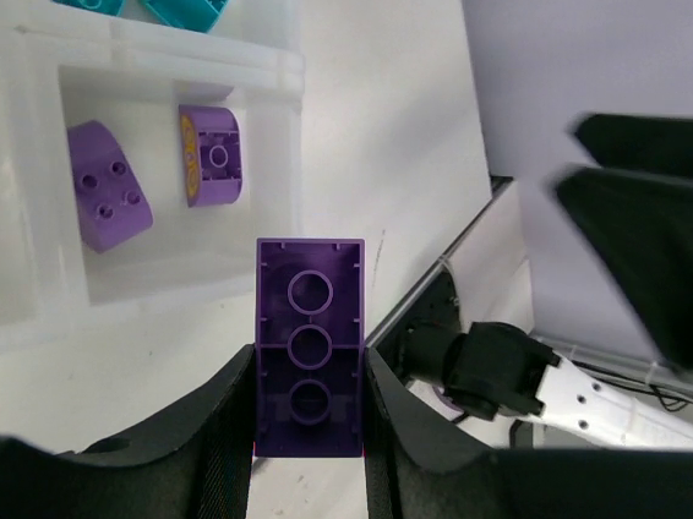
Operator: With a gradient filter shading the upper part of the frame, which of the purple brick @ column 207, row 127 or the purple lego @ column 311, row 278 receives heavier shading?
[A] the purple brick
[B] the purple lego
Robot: A
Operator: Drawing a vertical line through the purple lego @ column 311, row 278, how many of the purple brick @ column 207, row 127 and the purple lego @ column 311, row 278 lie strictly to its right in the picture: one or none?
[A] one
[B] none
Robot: B
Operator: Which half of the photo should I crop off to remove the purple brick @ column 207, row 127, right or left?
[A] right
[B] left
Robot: B
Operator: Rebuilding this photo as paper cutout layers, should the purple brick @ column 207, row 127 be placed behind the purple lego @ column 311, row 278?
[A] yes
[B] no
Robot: A
